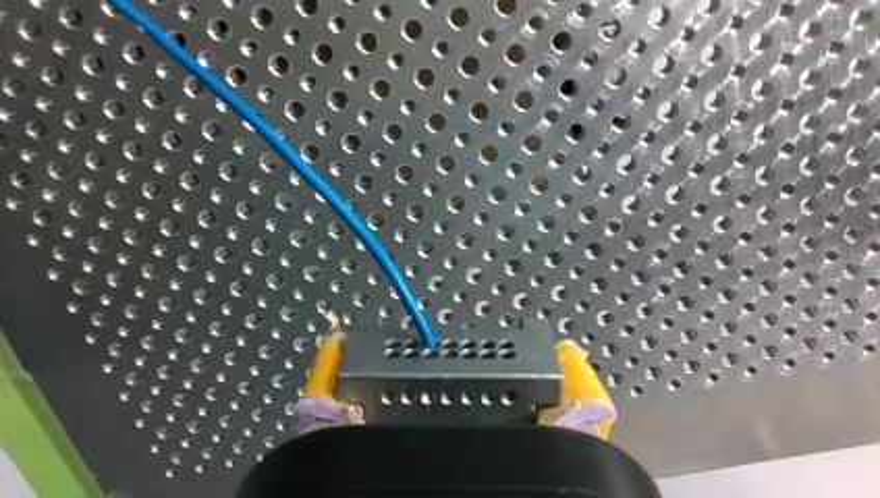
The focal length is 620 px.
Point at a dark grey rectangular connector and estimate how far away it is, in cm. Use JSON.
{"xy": [478, 380], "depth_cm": 11.7}
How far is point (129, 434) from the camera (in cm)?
37.1
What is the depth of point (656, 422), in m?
0.354
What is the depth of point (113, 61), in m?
0.275
